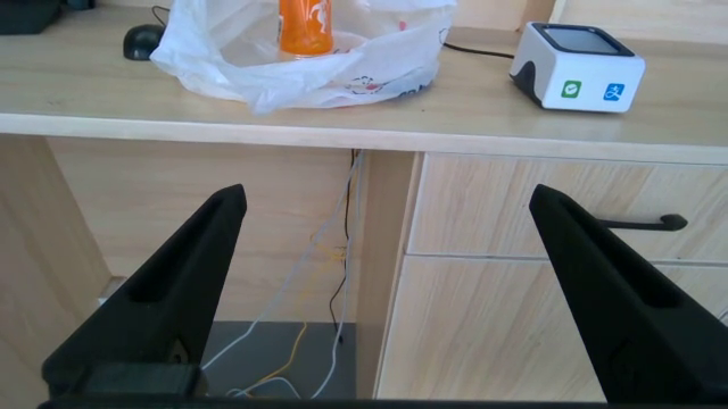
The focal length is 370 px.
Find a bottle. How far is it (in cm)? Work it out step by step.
Location: (307, 34)
Edges: (279, 28), (331, 27)
Span in the image = sqrt((331 - 279)**2 + (28 - 27)**2) = 52 px
Physical span ~ 6.1 cm
Distance from the camera = focal length * physical span / span in the image = 370 * 6.1 / 52 = 43.4 cm
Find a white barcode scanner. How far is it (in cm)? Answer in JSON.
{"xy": [577, 72], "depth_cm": 37.7}
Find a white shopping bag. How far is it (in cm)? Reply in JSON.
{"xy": [216, 51], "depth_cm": 29.1}
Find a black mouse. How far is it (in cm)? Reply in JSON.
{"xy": [142, 39], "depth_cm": 45.7}
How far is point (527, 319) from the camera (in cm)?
51.5
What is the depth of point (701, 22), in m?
0.757
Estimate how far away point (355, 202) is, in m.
0.924
